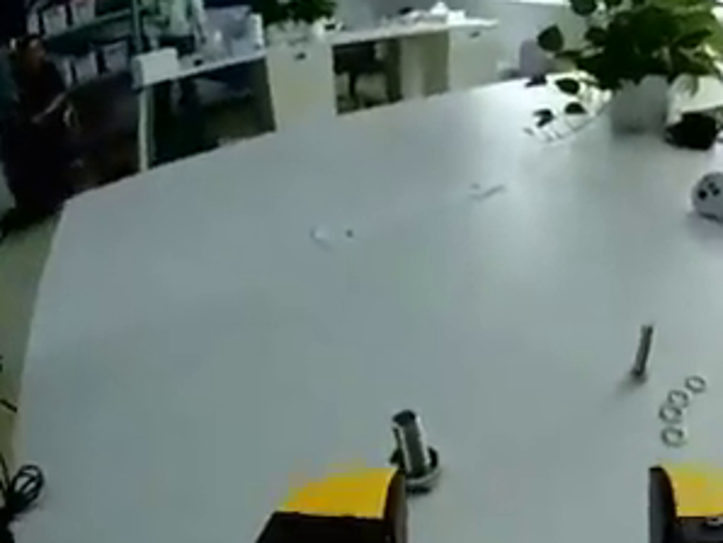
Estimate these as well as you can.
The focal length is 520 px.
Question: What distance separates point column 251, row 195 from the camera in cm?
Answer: 87

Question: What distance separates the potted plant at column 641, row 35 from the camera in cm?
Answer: 82

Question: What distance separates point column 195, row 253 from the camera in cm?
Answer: 72

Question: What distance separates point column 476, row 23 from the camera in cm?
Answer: 333

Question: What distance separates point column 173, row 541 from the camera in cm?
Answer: 34

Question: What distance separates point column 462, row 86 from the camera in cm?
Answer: 353

